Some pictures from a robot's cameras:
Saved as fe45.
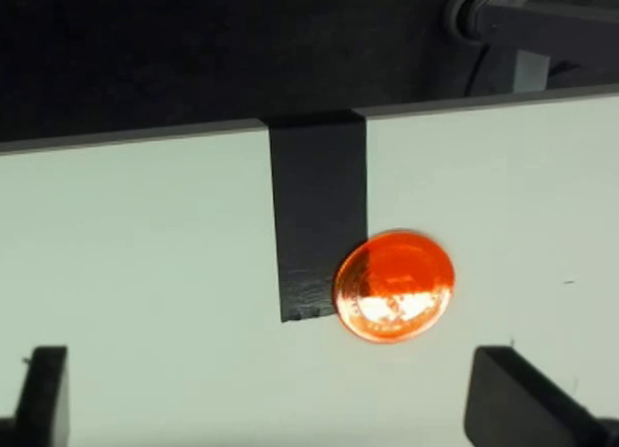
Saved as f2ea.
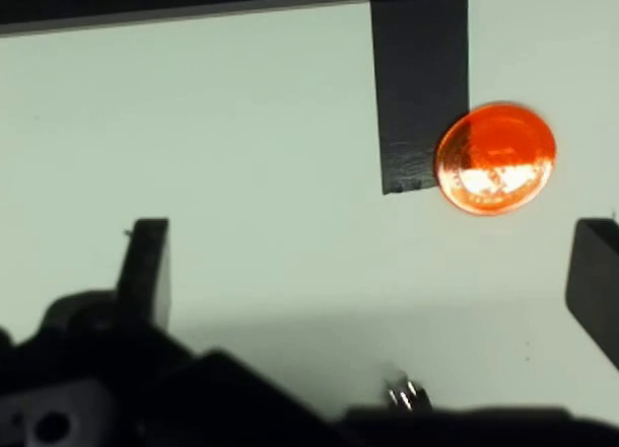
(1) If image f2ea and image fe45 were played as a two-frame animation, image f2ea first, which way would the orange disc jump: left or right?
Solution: Left.
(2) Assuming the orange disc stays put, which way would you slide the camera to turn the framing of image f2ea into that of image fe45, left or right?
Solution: Right.
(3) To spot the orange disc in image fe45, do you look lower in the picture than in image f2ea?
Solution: Yes.
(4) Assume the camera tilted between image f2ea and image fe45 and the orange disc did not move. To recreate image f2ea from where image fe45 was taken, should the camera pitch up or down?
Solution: Down.
